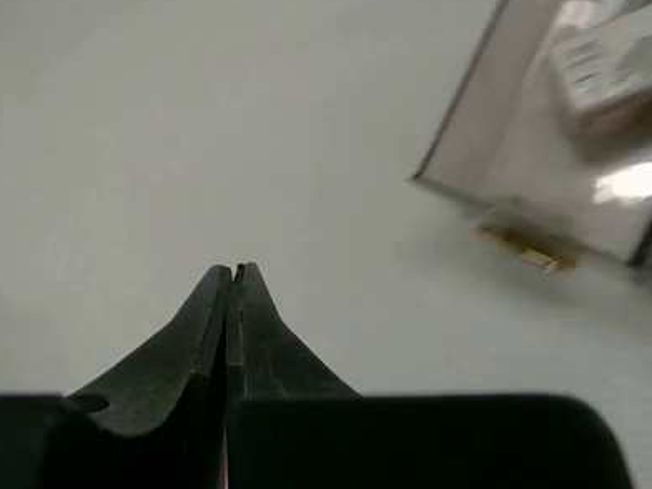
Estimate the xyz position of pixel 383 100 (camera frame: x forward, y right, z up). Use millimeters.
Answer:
(328, 28, 72)

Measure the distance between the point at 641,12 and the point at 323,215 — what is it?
16.2 centimetres

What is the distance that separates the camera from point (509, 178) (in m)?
0.29

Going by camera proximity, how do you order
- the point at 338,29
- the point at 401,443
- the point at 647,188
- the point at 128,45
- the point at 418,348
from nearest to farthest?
the point at 401,443, the point at 647,188, the point at 418,348, the point at 338,29, the point at 128,45

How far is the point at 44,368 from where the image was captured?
0.40m

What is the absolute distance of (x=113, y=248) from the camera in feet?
1.30

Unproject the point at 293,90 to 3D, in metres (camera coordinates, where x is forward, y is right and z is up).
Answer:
(0.355, -0.018, 0.084)

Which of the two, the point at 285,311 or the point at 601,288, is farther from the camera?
the point at 285,311

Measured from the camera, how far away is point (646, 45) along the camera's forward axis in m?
0.23

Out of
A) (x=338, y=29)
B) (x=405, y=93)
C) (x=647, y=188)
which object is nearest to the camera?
(x=647, y=188)

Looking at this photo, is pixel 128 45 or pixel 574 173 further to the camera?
pixel 128 45

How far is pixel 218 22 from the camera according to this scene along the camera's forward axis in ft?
1.28

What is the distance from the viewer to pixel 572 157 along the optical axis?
0.927ft

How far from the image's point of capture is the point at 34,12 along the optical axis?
48.2cm

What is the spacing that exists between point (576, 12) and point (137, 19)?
0.28 meters

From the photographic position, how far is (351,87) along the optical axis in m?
0.34

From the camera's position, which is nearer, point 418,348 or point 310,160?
point 418,348

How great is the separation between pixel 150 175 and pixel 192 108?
0.158 ft

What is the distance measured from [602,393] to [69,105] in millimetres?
368

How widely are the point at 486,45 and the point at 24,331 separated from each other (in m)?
0.33

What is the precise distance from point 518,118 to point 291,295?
0.14 m

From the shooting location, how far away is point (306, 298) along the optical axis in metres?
0.33

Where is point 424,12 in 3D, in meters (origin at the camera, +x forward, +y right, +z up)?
(0.327, 0.049, 0.116)
